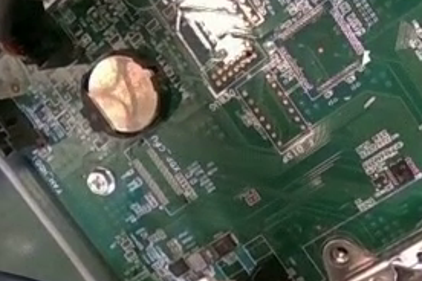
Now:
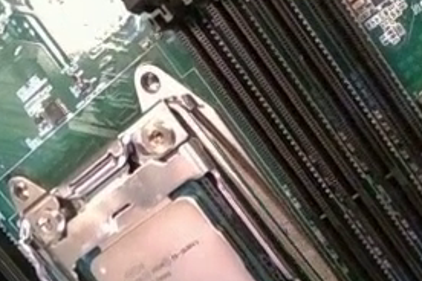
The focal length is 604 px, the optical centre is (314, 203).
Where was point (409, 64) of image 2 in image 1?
out of view
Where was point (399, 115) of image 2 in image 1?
out of view
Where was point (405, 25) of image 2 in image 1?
out of view
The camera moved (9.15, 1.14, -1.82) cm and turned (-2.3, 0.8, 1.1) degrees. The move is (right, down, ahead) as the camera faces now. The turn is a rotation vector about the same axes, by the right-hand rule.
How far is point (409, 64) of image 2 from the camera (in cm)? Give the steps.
Same point in image 1: out of view, so can't triangulate
Depth ≈ 14.2 cm
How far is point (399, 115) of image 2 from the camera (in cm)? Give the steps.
Same point in image 1: out of view, so can't triangulate
Depth ≈ 14.2 cm
